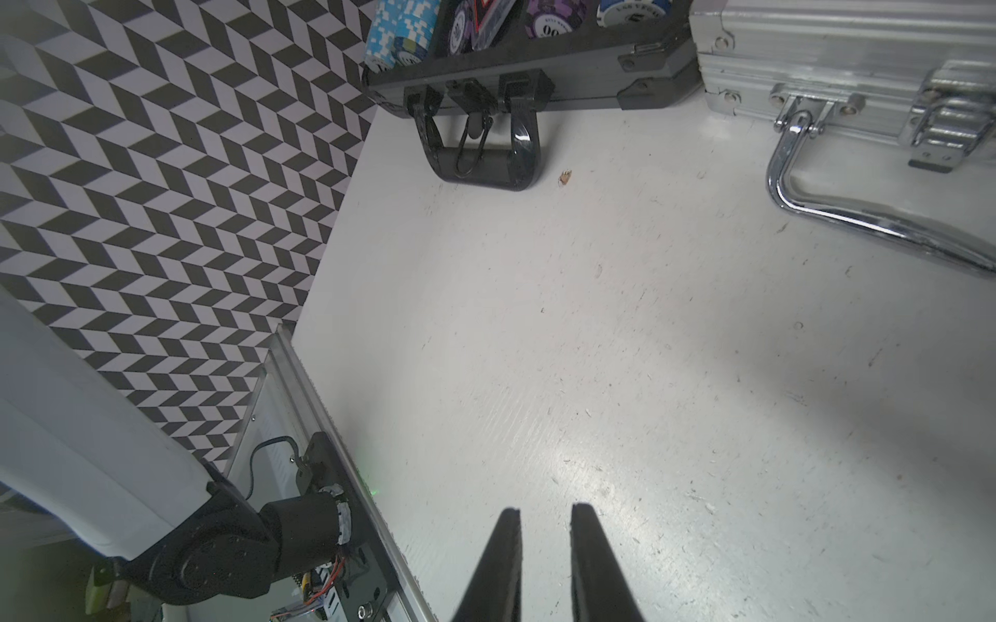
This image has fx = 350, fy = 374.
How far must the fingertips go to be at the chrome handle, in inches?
7.3
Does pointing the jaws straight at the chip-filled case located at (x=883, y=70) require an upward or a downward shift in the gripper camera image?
up
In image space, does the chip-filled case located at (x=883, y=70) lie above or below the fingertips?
above
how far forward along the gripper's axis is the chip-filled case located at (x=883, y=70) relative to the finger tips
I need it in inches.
3.6
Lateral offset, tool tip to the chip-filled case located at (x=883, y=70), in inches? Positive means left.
-5.1
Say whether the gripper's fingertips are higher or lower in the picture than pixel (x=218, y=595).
higher
